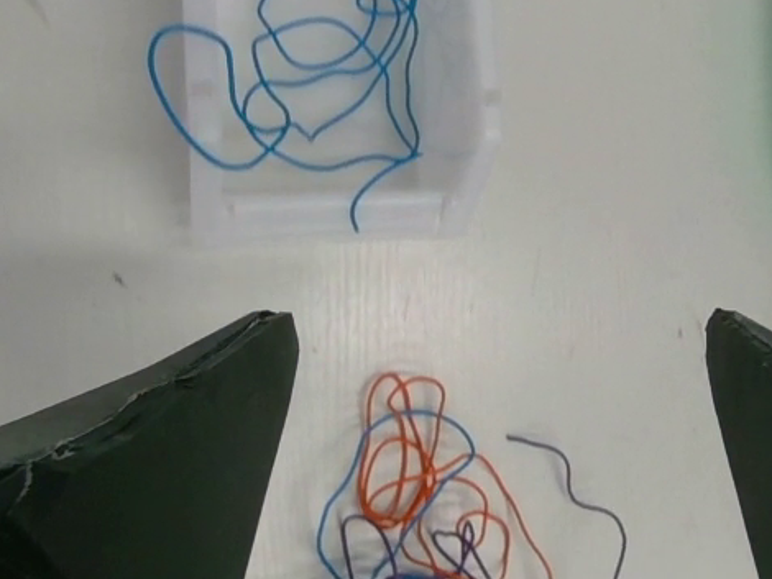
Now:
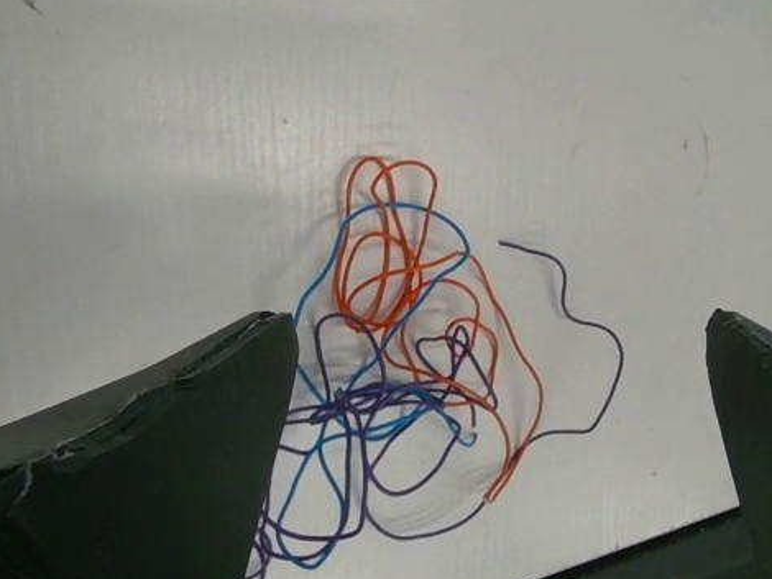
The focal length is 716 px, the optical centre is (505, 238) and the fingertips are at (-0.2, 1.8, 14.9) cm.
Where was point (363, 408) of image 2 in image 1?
out of view
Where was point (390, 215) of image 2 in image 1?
[406, 421]
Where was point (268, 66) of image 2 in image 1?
[301, 308]
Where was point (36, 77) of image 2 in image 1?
[120, 335]
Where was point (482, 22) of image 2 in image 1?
[482, 251]
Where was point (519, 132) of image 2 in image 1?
[520, 339]
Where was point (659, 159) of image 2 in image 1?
[655, 349]
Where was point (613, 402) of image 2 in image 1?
out of view
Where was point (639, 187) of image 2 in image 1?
[636, 377]
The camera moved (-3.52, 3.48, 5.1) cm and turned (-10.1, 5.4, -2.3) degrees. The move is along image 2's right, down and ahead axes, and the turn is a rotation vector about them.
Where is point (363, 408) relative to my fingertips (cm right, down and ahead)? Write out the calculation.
Same point in image 1: out of view, so can't triangulate
Depth by eye ~ 30.4 cm
Right of the camera = (x - centre x) * depth / focal length = (363 - 505) * 30.4 / 716 = -6.0 cm
Down from the camera = (y - centre y) * depth / focal length = (408 - 238) * 30.4 / 716 = 7.2 cm
Offset = (right, down, depth) - fingertips = (-6.0, 7.2, 30.4) - (-0.2, 1.8, 14.9) = (-5.8, 5.4, 15.5) cm
Is that point where the fingertips would close? no
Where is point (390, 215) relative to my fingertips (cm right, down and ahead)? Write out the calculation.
Same point in image 1: (406, 421)
Lens distortion: small
With the camera's turn undone = (406, 421) rotated by (10.1, -5.4, 2.3) degrees = (335, 288)
Shift in y = 288 - 215 = 73 px
Pixels from centre = 288 - 238 = 50 px
Depth = (focal length * move down - pixels from centre * move ahead) / shift = (716 * 3.48 - 50 * 5.1) / 73 = (2491.68 - 255) / 73 = 2236.68 / 73 = 30.6 cm
Right of the camera = (x - centre x) * depth / focal length = (390 - 505) * 30.6 / 716 = -4.9 cm
Down from the camera = (y - centre y) * depth / focal length = (215 - 238) * 30.6 / 716 = -1.0 cm
Offset = (right, down, depth) - fingertips = (-4.9, -1.0, 30.6) - (-0.2, 1.8, 14.9) = (-4.7, -2.8, 15.7) cm
Is that point where the fingertips would close? no
